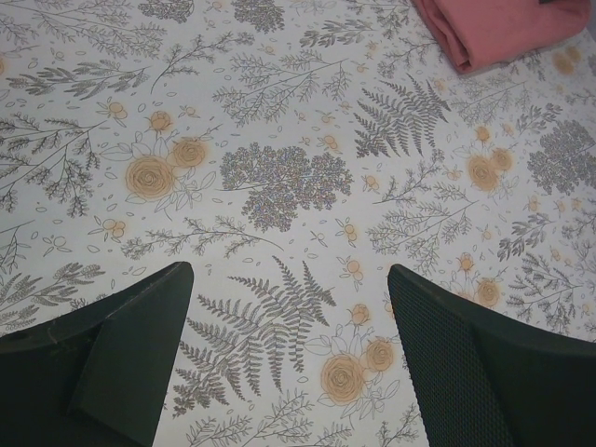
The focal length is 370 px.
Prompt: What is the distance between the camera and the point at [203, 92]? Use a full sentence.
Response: The distance from the camera to the point at [203, 92] is 13.7 inches.

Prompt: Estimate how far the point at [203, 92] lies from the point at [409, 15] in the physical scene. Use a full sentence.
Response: Between the point at [409, 15] and the point at [203, 92], the distance is 11.9 inches.

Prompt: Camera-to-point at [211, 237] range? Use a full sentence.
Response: The distance between the camera and the point at [211, 237] comes out to 12.3 inches.

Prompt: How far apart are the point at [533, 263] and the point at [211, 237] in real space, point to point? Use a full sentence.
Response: From the point at [533, 263] to the point at [211, 237] it is 14.1 inches.

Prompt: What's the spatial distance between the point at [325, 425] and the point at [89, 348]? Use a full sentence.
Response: The point at [325, 425] and the point at [89, 348] sit about 10.5 inches from each other.

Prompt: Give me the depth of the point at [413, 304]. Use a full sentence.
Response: The point at [413, 304] has a depth from the camera of 4.6 inches.

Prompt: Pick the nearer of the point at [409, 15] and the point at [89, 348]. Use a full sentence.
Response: Depth-wise, of the point at [409, 15] and the point at [89, 348], the nearer is the point at [89, 348].

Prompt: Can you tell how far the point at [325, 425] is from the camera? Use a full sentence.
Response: From the viewpoint of this photo, the point at [325, 425] is 11.6 inches away.

